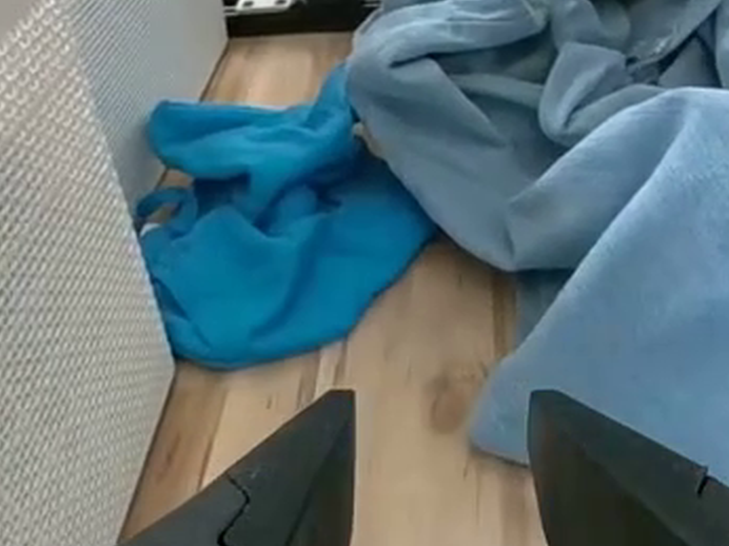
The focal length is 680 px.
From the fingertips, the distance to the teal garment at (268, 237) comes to 29.9 centimeters.
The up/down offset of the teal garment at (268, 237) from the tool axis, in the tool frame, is 4.1 centimeters down.
